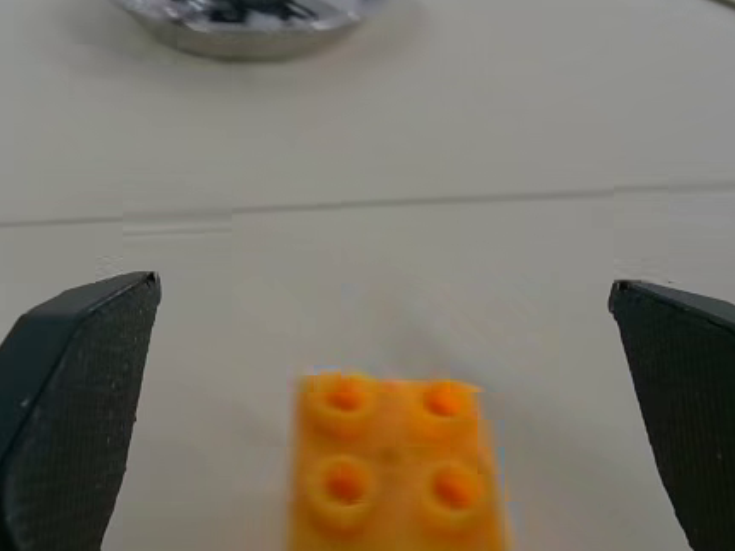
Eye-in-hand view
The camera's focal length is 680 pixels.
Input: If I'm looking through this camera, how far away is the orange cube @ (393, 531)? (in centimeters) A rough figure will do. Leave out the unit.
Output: 11
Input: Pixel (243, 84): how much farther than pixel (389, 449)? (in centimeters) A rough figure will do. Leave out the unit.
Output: 18
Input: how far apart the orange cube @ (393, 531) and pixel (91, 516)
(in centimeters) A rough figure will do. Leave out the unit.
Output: 5
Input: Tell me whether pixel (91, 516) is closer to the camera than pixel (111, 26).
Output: yes
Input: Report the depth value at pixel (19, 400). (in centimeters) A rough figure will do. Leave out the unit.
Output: 6
